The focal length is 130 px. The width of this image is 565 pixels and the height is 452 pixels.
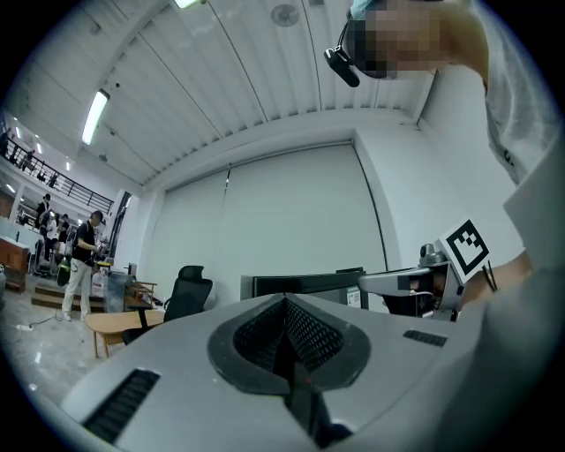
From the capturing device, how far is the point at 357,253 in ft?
3.561

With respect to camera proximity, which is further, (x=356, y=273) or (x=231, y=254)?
(x=231, y=254)

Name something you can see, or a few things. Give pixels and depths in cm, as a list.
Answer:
- fridge (304,285): 32.2 cm

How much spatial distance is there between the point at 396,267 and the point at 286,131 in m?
1.824

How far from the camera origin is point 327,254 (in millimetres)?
1154

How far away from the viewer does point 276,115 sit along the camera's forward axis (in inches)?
56.49

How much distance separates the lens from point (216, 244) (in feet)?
4.879

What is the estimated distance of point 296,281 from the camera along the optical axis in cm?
31.7

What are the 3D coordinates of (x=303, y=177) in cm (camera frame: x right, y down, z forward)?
(22.7, -57.5, 146.6)

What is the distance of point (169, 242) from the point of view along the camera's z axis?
1.760m

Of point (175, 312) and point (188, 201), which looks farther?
point (188, 201)

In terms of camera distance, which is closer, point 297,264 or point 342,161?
point 297,264

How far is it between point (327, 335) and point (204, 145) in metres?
2.525

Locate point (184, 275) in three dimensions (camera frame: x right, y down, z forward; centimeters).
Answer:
(-102.8, 51.0, 116.6)

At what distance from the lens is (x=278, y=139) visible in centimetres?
149.4

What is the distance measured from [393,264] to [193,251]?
2.189 meters

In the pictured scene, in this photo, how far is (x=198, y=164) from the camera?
1769 millimetres

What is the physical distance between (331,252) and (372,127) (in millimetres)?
1591
